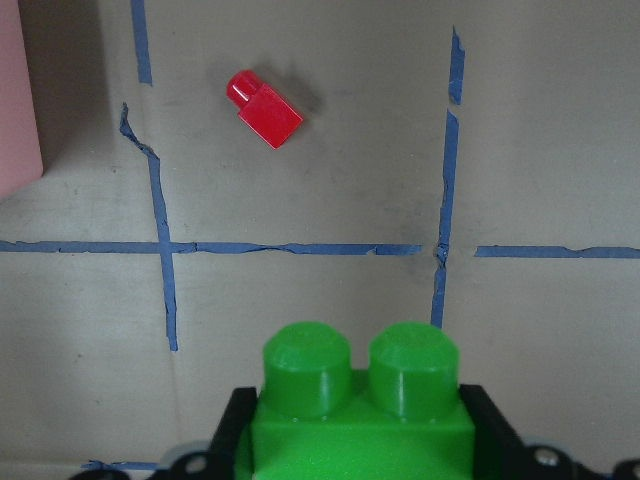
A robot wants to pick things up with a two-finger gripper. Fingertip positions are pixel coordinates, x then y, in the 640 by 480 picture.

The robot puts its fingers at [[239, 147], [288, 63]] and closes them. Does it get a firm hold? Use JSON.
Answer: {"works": true}

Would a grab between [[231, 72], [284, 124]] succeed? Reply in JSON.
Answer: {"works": false, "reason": "finger_hits_object"}

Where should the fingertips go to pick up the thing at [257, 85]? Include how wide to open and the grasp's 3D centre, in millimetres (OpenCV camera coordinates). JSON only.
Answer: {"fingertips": [[241, 131], [288, 78]], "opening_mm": 53, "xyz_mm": [-43, -103, 350]}

